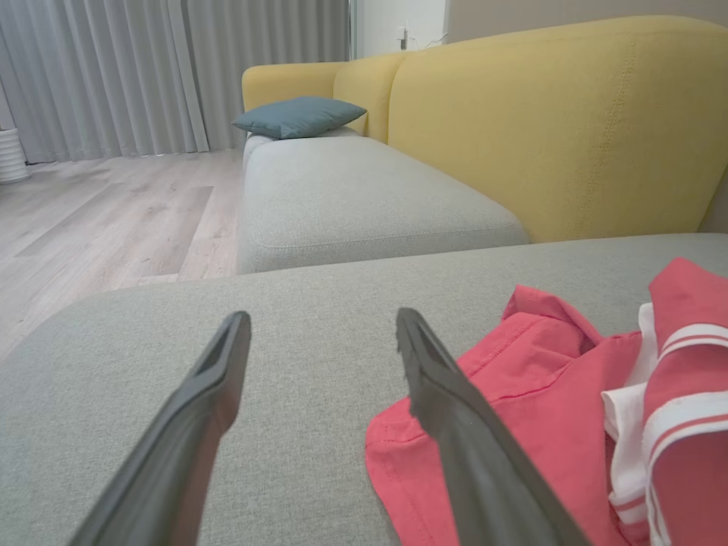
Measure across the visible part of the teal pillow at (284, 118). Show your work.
Physical size: about 66.0 cm
Opposite edges: (232, 124), (366, 110)
Size in the image = sqrt((366 - 232)^2 + (124 - 110)^2) = 135 px
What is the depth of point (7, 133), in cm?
259.9
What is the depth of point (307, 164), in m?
1.067
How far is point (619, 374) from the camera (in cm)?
22.8
